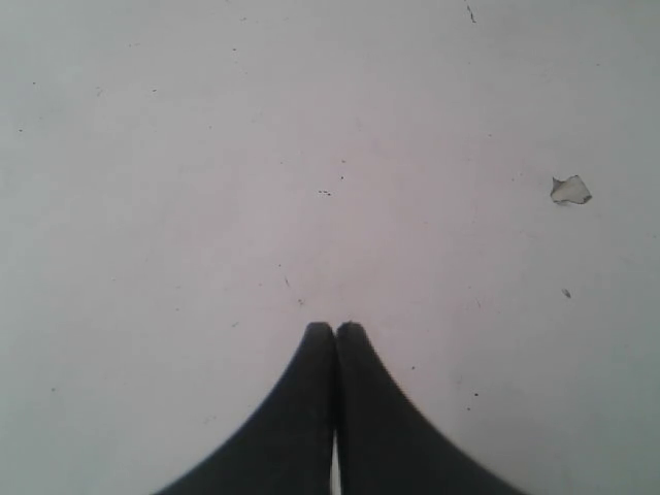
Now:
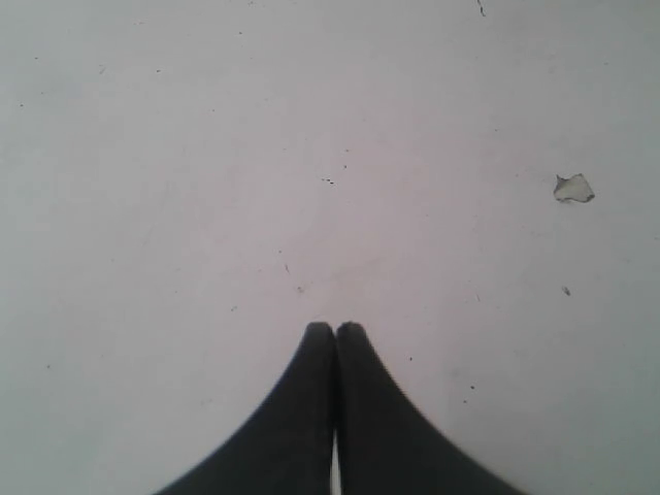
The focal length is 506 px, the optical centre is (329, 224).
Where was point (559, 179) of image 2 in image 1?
[555, 182]
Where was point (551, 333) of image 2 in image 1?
[552, 336]
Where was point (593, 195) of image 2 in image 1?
[590, 196]
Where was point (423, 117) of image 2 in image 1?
[417, 124]
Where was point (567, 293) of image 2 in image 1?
[567, 295]
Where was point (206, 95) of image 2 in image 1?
[202, 111]
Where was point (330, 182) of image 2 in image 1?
[327, 192]
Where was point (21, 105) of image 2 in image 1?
[19, 128]
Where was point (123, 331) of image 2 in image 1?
[124, 349]
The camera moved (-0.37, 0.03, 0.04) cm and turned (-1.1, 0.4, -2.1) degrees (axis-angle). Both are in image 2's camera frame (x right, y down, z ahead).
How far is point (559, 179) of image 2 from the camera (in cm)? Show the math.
Match in image 1: (555, 182)
Lens distortion: small
Without the rotation = (555, 182) rotated by (1.1, -0.4, 2.1) degrees = (553, 181)
Parallax in x = 553 - 559 = -6 px, too small to triangulate
Depth by eye ≈ 29.7 cm
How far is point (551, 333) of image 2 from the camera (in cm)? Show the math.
Match in image 1: (552, 336)
Lens distortion: small
Without the rotation = (552, 336) rotated by (1.1, -0.4, 2.1) degrees = (543, 333)
Parallax in x = 543 - 551 = -8 px, too small to triangulate
Depth by eye ≈ 23.7 cm
